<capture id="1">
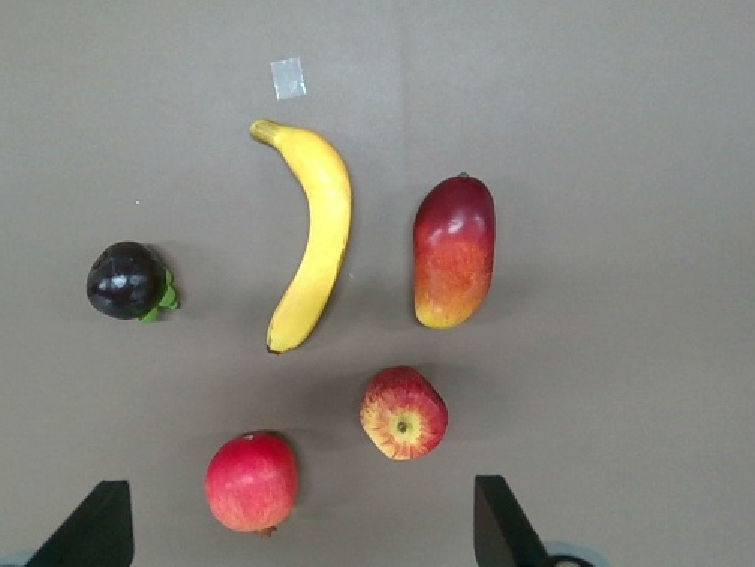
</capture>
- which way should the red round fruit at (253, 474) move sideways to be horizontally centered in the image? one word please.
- right
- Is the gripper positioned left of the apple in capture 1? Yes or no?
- yes
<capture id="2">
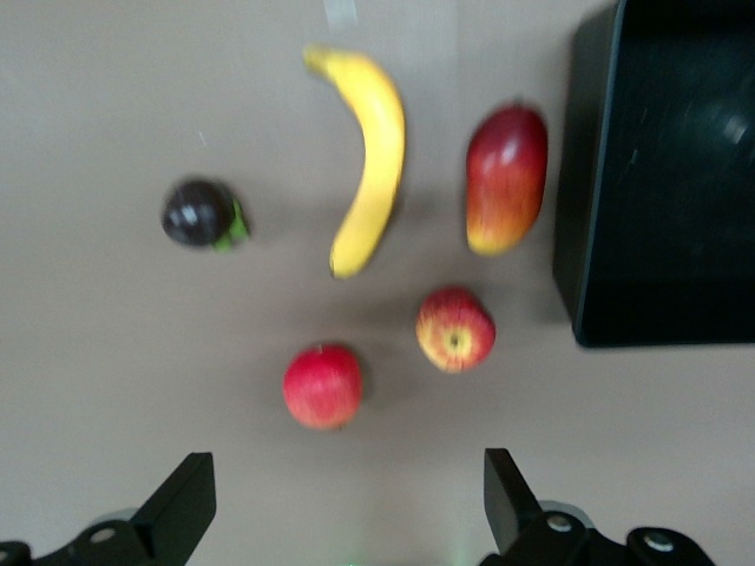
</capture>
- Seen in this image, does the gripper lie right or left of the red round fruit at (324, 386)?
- right
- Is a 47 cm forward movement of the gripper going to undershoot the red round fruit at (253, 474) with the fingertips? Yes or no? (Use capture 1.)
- no
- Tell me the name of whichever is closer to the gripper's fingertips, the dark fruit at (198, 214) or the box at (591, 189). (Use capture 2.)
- the box
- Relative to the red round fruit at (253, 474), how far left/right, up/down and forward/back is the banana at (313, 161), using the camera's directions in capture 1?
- right: 4.9 cm; up: 24.8 cm; back: 1.5 cm
